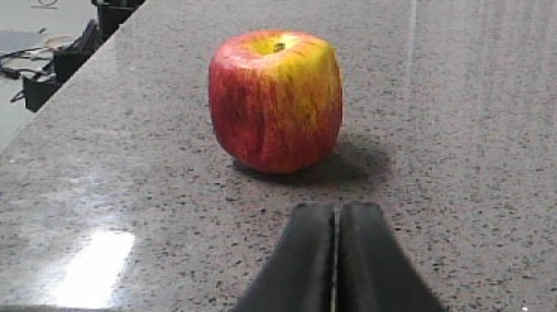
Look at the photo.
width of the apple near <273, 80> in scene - 0.066 meters
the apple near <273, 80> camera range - 0.352 meters
